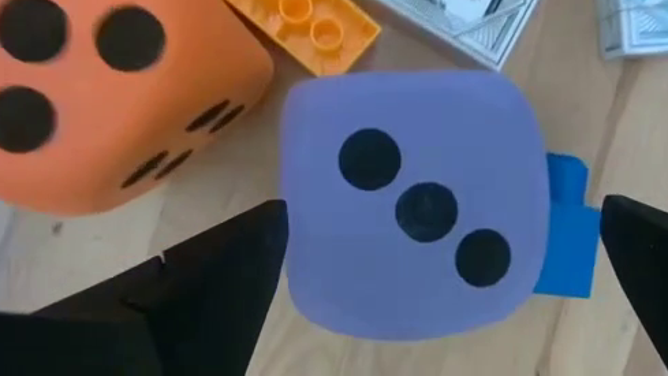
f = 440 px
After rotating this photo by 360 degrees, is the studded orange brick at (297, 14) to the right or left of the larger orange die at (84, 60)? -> right
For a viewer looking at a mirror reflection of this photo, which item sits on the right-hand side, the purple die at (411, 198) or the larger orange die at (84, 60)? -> the larger orange die
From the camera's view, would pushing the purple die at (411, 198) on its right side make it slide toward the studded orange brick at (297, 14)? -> yes
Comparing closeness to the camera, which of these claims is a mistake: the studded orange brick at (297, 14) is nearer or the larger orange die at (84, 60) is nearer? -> the studded orange brick is nearer
